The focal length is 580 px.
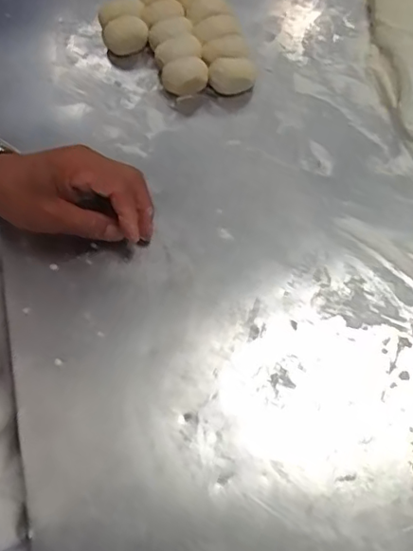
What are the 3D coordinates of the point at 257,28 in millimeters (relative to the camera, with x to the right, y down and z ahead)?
(57, -276, 618)

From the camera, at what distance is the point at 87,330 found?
0.492m

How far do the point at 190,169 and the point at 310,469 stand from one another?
280 mm

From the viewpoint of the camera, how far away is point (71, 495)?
17.64 inches

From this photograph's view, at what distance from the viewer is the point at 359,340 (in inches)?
19.51

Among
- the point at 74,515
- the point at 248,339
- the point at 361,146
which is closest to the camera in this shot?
the point at 74,515

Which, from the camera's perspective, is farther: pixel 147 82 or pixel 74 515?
pixel 147 82

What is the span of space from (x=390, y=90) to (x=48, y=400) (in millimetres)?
431

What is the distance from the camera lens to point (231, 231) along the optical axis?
529 mm

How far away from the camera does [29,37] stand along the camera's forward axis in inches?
24.06

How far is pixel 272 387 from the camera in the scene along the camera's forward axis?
0.479 meters

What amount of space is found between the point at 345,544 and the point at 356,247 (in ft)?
0.766

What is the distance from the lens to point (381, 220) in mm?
530

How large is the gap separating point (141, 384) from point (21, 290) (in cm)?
13.6

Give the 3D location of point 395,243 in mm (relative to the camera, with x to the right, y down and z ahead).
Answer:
(170, -30, 523)

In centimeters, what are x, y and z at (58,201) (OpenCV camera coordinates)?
(-12.3, -6.1, 46.9)

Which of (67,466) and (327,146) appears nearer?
(67,466)

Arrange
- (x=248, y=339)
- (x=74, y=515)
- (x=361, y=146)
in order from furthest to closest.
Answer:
(x=361, y=146) → (x=248, y=339) → (x=74, y=515)

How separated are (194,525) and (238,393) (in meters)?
0.098

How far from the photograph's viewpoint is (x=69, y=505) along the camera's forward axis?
0.446 m

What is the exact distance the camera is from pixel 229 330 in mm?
496

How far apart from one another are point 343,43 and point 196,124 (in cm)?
19.2
